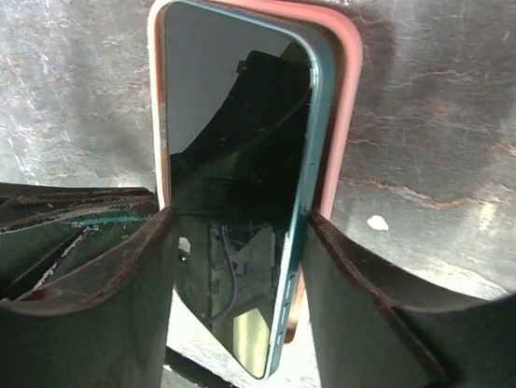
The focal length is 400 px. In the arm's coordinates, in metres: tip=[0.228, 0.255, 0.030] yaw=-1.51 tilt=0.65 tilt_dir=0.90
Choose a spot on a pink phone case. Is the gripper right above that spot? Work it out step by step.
Pink phone case: at (319, 16)
Spot straight below the gripper: (239, 216)
Error right in the image: about 0.021 m
Error up in the image: about 0.070 m
Image right, in the arm's axes = (cos(yaw), sin(yaw)) = (cos(-1.51), sin(-1.51)) = (0.061, -0.998)
Image up, in the arm's axes = (-sin(yaw), cos(yaw)) = (0.998, 0.061)
Move = error right * image right + error up * image up = 0.021 * (0.061, -0.998) + 0.070 * (0.998, 0.061) = (0.071, -0.017) m
Target = tip + move = (0.228, 0.255) + (0.071, -0.017) = (0.299, 0.238) m
Distance to move = sqrt(0.071^2 + (-0.017)^2) = 0.073 m
Lined up (within 0.02 m)? 0.073 >= 0.02, so no
